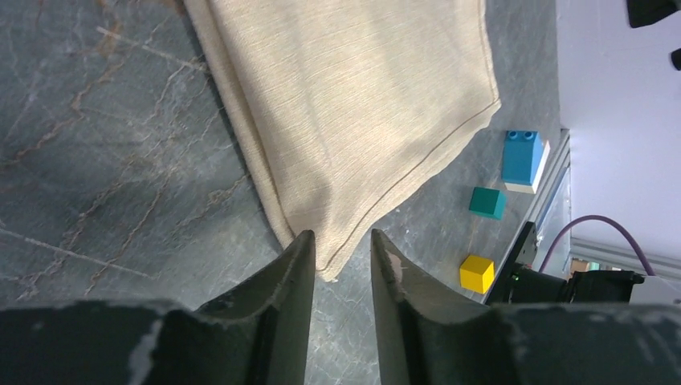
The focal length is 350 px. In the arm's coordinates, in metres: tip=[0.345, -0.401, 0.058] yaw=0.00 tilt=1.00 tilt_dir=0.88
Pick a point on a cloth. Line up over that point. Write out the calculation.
Cloth: pixel (356, 80)
Going straight down, the gripper lands at: (285, 220)
Gap right in the image ≈ 0.055 m
Gap up in the image ≈ 0.075 m
Image right, in the arm's axes = (cos(yaw), sin(yaw)) = (cos(0.00), sin(0.00)) = (1.000, 0.000)
Image up, in the arm's axes = (-sin(yaw), cos(yaw)) = (0.000, 1.000)
Move = gap right × image right + gap up × image up = 0.055 × (1.000, 0.000) + 0.075 × (0.000, 1.000) = (0.055, 0.075) m
Target = tip + move = (0.345, -0.401) + (0.055, 0.075) = (0.400, -0.326) m
Distance to move = √(0.055² + 0.075²) = 0.093 m
Lined up to begin with (within 0.02 m)? 0.093 ≥ 0.02, so no
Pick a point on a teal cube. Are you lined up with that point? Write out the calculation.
Teal cube: pixel (488, 200)
Going straight down, the gripper lands at: (285, 220)
Gap right in the image ≈ 0.234 m
Gap up in the image ≈ -0.023 m (measured in the arm's xy plane; from this camera angle, the point appears above the landing spot)
Image right, in the arm's axes = (cos(yaw), sin(yaw)) = (cos(0.00), sin(0.00)) = (1.000, 0.000)
Image up, in the arm's axes = (-sin(yaw), cos(yaw)) = (0.000, 1.000)
Move = gap right × image right + gap up × image up = 0.234 × (1.000, 0.000) + (-0.023) × (0.000, 1.000) = (0.234, -0.023) m
Target = tip + move = (0.345, -0.401) + (0.234, -0.023) = (0.579, -0.424) m
Distance to move = √(0.234² + (-0.023)²) = 0.235 m
Lined up (within 0.02 m)? 0.235 ≥ 0.02, so no
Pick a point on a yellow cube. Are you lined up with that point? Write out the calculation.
Yellow cube: pixel (476, 270)
Going straight down, the gripper lands at: (285, 220)
Gap right in the image ≈ 0.223 m
Gap up in the image ≈ -0.093 m
Image right, in the arm's axes = (cos(yaw), sin(yaw)) = (cos(0.00), sin(0.00)) = (1.000, 0.000)
Image up, in the arm's axes = (-sin(yaw), cos(yaw)) = (0.000, 1.000)
Move = gap right × image right + gap up × image up = 0.223 × (1.000, 0.000) + (-0.093) × (0.000, 1.000) = (0.223, -0.093) m
Target = tip + move = (0.345, -0.401) + (0.223, -0.093) = (0.568, -0.494) m
Distance to move = √(0.223² + (-0.093)²) = 0.242 m
Lined up (within 0.02 m)? 0.242 ≥ 0.02, so no
